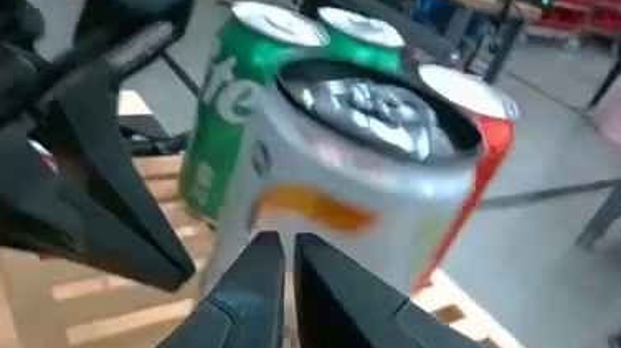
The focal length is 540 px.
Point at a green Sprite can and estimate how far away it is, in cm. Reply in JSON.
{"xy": [268, 35], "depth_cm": 26.6}
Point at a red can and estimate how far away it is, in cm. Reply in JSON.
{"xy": [488, 106], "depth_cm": 26.9}
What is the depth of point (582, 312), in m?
2.105
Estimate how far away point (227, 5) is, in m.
4.058
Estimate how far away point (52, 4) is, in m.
3.343
